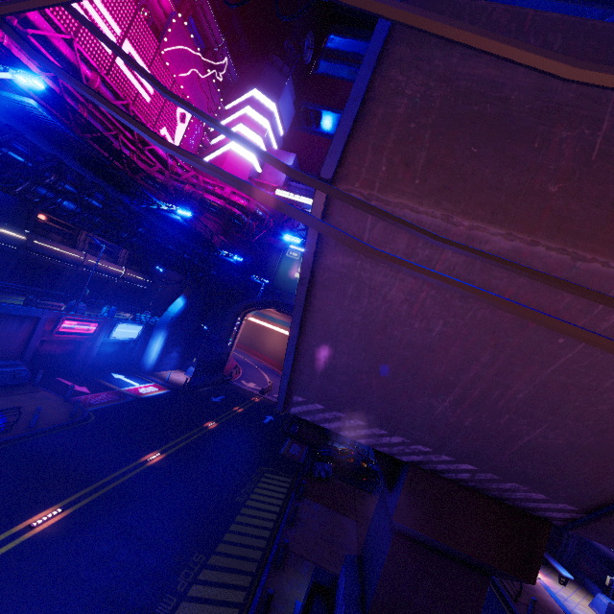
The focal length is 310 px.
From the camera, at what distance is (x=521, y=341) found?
3.88 meters

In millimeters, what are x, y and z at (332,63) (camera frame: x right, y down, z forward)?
(4174, -39931, 50406)

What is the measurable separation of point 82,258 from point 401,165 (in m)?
31.7

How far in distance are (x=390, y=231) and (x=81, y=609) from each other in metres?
12.8

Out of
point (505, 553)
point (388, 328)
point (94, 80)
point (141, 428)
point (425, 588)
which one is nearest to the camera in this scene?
point (388, 328)

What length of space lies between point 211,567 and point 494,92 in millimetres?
15566

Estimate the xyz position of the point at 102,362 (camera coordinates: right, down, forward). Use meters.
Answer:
(-18.46, 4.97, 27.67)

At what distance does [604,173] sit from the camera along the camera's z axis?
3.23m

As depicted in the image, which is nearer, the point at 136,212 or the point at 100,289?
the point at 136,212

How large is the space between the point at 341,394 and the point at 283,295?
31235 millimetres

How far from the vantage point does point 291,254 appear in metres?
36.5

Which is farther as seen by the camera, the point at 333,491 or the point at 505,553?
the point at 333,491

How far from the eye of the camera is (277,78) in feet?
132

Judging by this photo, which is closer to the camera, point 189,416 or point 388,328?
point 388,328

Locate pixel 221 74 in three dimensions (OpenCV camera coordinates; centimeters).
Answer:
(-1056, -2861, 3775)

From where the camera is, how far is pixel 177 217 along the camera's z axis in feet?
51.5

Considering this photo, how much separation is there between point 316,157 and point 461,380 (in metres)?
50.1

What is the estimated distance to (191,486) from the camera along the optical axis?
15.7 m

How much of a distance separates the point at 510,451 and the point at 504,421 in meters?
0.75

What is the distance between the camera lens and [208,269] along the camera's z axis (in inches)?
1026

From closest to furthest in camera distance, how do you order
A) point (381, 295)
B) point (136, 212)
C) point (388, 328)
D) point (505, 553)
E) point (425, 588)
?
point (381, 295) < point (388, 328) < point (505, 553) < point (425, 588) < point (136, 212)

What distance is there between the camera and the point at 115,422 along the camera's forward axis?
19234 millimetres

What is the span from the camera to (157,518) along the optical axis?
12797mm
